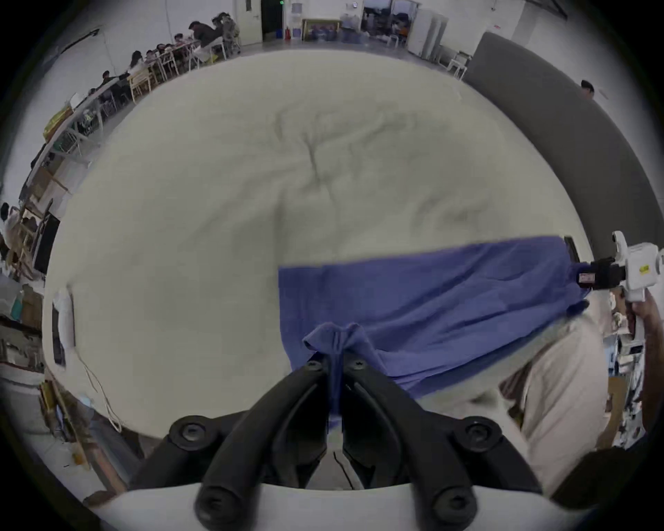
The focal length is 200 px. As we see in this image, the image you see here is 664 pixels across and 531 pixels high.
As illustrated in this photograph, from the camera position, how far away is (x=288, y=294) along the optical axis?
0.198 metres

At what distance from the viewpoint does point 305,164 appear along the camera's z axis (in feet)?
0.845

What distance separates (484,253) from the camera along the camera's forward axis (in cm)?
23.1

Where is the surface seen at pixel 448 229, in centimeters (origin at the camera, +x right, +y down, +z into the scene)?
(15.8, -5.0, 23.7)

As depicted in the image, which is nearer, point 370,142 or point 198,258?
point 198,258

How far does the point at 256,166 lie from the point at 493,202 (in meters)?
0.416

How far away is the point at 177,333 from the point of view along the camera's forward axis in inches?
6.73

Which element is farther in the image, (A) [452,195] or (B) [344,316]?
(A) [452,195]

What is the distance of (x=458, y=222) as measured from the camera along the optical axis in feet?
0.809

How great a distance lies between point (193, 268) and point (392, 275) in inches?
8.99

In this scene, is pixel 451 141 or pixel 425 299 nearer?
pixel 425 299

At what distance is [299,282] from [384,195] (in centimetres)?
15.9

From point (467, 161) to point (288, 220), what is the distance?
14.97 inches

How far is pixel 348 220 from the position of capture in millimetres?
226

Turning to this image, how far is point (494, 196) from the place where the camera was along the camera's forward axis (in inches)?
11.16

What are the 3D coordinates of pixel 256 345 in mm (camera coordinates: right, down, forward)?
(-78, 83, 184)

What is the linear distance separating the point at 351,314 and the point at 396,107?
1.573ft

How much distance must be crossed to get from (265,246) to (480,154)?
510mm

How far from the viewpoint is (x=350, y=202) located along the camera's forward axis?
9.41 inches

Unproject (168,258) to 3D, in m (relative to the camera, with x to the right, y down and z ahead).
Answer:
(-0.209, -0.010, 0.194)

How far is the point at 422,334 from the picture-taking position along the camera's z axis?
0.202 metres
